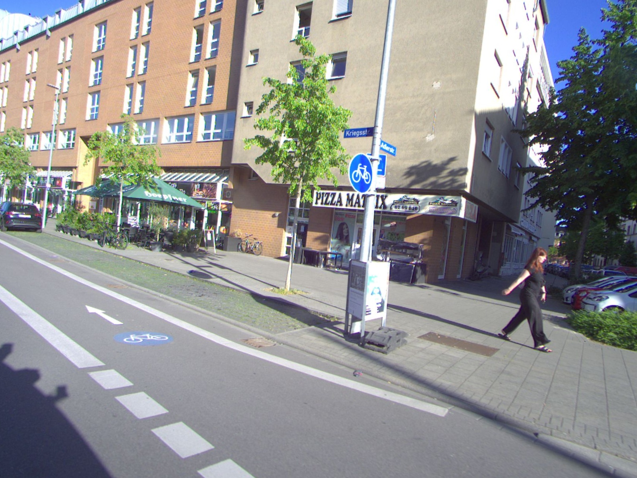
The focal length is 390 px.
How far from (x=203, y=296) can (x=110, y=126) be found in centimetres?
2839

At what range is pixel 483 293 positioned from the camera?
1599 cm

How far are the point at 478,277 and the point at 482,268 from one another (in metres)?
0.56

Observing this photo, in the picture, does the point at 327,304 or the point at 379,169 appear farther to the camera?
the point at 327,304

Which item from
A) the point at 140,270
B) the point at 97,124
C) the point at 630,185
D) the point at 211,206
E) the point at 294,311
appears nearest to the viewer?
the point at 294,311

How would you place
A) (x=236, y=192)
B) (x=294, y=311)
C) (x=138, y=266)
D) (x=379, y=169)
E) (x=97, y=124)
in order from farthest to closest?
(x=97, y=124) > (x=236, y=192) > (x=138, y=266) > (x=294, y=311) > (x=379, y=169)

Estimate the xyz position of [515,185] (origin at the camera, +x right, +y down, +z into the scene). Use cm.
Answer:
(1213, -320, 2391)

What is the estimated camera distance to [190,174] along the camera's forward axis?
26040 mm

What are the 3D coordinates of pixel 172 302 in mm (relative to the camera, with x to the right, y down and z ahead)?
(-3189, 1326, 8624)

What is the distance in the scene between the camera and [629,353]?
7.16 meters

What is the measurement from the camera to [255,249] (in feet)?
73.5

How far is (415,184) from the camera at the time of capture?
15831 mm

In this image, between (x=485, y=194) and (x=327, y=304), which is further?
(x=485, y=194)

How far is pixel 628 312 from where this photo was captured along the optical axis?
1072 centimetres

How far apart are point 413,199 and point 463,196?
6.53 ft

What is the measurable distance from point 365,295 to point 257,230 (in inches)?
672

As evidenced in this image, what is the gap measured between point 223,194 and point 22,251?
462 inches

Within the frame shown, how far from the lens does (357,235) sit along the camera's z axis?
19.0m

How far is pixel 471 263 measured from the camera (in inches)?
879

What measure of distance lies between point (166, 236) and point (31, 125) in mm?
32892

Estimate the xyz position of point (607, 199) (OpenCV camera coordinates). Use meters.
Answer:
(14.94, -1.95, 19.98)

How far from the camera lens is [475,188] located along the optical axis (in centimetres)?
1575

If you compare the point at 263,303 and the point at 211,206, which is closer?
the point at 263,303
